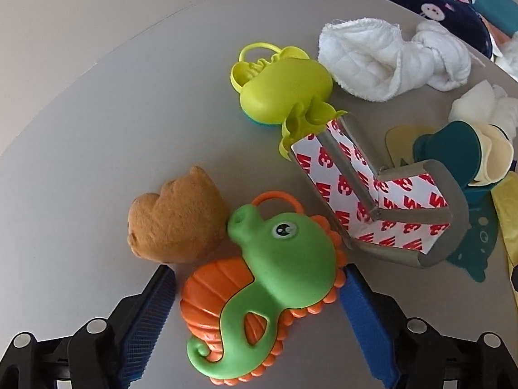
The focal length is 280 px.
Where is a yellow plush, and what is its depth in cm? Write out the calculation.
Location: (180, 224)
Endpoints: (160, 191), (197, 260)
Size in pixels = √((197 - 160)² + (260 - 191)²) = 78 px
Physical size ≈ 3.1 cm
Distance from the camera = focal length · physical size / size in pixels = 280 · 3.1 / 78 = 11.1 cm
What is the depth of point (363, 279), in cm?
9.7
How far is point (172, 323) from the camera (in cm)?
11.2
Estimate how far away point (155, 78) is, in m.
0.177
